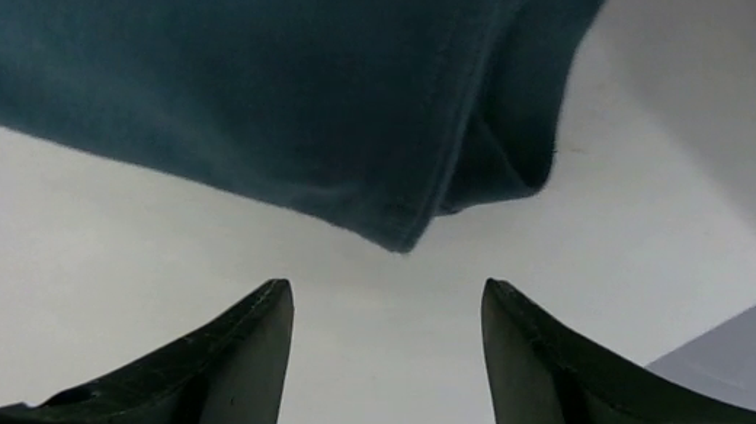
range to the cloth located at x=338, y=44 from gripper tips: 6.4 centimeters
